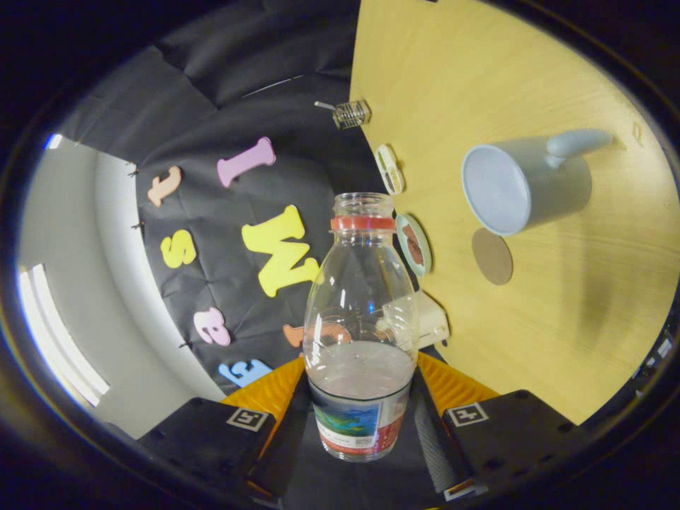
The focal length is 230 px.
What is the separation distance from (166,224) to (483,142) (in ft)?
4.654

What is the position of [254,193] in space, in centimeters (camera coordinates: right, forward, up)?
(-37.5, 93.5, 31.0)

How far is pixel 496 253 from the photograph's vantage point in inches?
12.48

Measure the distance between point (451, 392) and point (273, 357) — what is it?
121.4cm

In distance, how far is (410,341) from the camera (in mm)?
97

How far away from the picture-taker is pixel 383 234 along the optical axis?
0.102 metres

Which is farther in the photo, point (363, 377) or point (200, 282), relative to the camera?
point (200, 282)

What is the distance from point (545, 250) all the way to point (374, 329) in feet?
0.865

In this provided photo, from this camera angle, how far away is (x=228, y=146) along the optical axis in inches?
35.76

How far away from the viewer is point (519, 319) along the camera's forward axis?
0.291 metres

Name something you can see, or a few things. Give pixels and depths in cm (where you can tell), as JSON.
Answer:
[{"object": "pale grey cup", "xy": [524, 185], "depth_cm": 10.3}, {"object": "round brown coaster", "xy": [491, 256], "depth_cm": 33.2}, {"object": "round disc", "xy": [413, 244], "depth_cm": 65.9}, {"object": "colourful label", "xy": [359, 423], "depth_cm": 8.8}, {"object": "wooden table", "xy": [570, 318]}, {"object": "clear plastic juice bottle", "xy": [361, 312]}]

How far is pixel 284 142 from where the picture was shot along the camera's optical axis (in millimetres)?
879

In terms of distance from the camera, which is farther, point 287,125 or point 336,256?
point 287,125

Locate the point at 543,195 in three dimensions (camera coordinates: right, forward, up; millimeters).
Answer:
(129, 101, 47)

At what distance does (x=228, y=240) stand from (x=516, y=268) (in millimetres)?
1070

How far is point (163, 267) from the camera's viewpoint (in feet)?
3.579

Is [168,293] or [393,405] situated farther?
[168,293]

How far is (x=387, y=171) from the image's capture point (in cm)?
64.5
